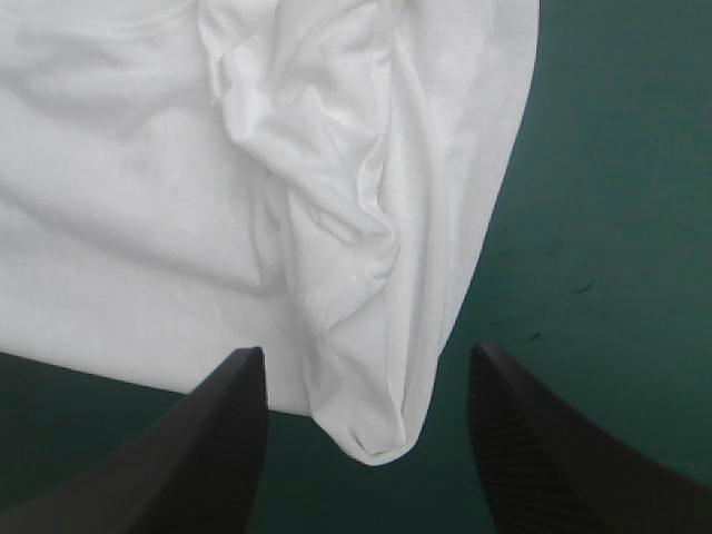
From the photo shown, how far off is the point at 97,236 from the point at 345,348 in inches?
5.77

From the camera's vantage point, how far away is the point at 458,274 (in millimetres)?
264

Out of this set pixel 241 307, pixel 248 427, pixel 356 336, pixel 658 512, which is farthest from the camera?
pixel 241 307

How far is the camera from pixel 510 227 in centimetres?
26.2

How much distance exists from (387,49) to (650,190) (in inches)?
5.39

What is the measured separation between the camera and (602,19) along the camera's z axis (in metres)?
0.25

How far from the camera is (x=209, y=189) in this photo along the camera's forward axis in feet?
0.90

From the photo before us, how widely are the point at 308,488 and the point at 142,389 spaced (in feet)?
0.33

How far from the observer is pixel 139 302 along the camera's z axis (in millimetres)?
285

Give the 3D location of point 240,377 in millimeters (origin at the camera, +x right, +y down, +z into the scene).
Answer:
(-21, 25, 102)

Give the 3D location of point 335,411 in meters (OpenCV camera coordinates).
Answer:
(-0.009, 0.076, 0.246)

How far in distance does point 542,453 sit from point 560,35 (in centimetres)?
22.4

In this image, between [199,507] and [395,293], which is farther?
[395,293]

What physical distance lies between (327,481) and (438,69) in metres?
0.21

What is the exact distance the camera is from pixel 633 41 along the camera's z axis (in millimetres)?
249

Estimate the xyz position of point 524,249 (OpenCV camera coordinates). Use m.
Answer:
(0.081, 0.004, 0.263)

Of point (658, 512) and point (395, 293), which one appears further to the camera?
point (395, 293)

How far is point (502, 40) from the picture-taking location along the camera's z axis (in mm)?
254

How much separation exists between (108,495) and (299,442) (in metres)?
0.23

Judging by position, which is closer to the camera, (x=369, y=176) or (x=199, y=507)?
(x=199, y=507)

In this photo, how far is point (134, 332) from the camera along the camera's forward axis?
0.938 feet

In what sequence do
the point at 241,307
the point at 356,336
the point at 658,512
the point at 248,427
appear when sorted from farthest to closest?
the point at 241,307 > the point at 356,336 > the point at 248,427 > the point at 658,512

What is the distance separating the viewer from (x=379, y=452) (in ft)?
0.84
